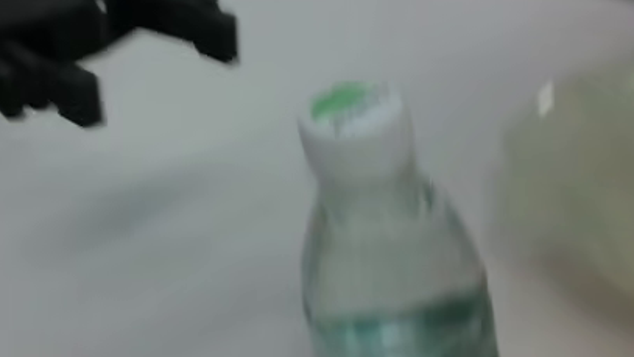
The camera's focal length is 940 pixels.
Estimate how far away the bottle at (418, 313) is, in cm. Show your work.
True span ≈ 5.8 cm
Edges: (312, 335), (489, 300)
Apparent span = √((489 − 312)² + (335 − 300)²) = 180 px
Distance = focal length × true span / apparent span = 940 × 5.8 / 180 = 30.3 cm
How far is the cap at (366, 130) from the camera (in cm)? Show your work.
True span ≈ 3.1 cm
Edges: (303, 142), (412, 123)
Apparent span = √((412 − 303)² + (142 − 123)²) = 111 px
Distance = focal length × true span / apparent span = 940 × 3.1 / 111 = 26.3 cm
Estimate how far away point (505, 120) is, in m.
0.577
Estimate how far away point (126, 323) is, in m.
0.503
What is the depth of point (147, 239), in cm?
56.5
